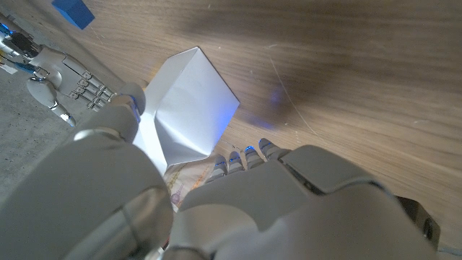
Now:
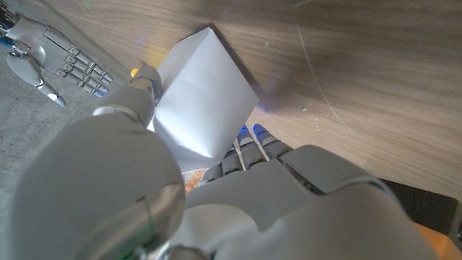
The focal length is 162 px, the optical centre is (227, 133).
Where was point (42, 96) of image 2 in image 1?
[44, 113]
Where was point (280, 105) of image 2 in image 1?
[266, 120]
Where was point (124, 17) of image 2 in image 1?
[135, 46]
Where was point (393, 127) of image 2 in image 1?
[352, 136]
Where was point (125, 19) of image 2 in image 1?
[135, 47]
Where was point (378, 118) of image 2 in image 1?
[339, 129]
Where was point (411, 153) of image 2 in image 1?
[371, 159]
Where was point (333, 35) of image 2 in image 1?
[295, 67]
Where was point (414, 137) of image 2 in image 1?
[368, 144]
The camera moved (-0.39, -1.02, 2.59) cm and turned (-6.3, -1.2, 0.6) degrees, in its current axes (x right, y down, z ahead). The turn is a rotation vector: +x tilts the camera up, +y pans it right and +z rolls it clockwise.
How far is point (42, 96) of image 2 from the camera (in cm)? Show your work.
Same point in image 1: (44, 113)
Lens distortion: small
With the camera's turn undone = (44, 113) rotated by (6.3, 1.2, -0.6) degrees = (48, 97)
Shift in x = 48 − 42 = 6 px, too small to triangulate
Depth by eye ≈ 71.6 cm
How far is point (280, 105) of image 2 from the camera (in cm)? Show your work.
Same point in image 1: (266, 120)
Lens distortion: small
With the camera's turn undone = (266, 120) rotated by (6.3, 1.2, -0.6) degrees = (270, 101)
Shift in x = 270 − 280 = -10 px
Pixels from centre = 270 − 227 = 43 px
Depth = (focal length × move right − pixels from centre × move ahead) / shift = (162 × (-0.39) − 43 × 2.59) / (-10) = (-63.18 − 111.37) / (-10) = -174.55 / (-10) = 17.5 cm
